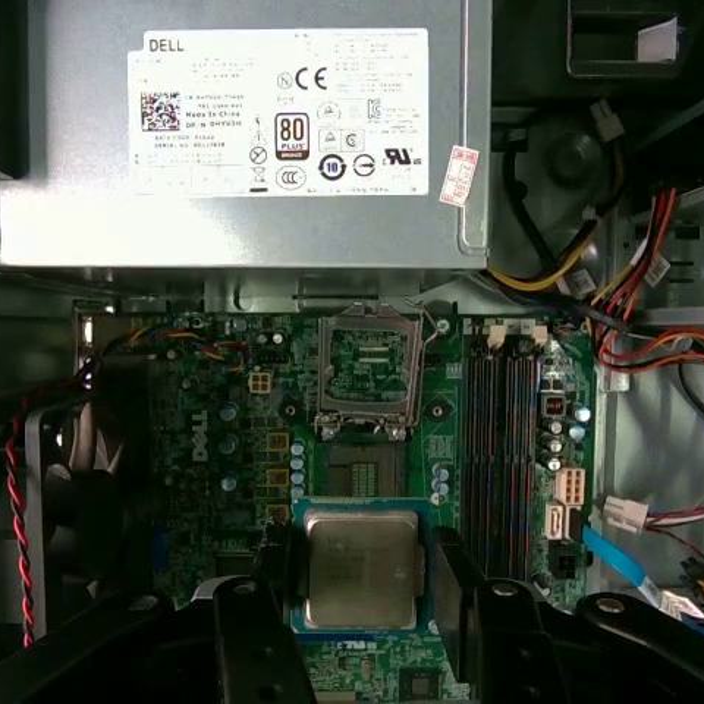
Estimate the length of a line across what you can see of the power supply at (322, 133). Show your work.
True size ≈ 11.9 cm
Edge pixels: (29, 131), (487, 135)
Size in the image = √((487 − 29)² + (135 − 131)²) = 458 px
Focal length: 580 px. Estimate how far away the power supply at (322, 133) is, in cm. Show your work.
Distance = focal length × true size / size in the image = 580 × 11.9 / 458 = 15.1 cm
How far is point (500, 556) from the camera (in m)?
0.297
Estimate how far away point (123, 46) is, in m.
0.148
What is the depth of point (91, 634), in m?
0.091
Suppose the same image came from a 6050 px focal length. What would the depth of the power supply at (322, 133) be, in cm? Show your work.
Distance = focal length × true size / size in the image = 6050 × 11.9 / 458 = 157.2 cm
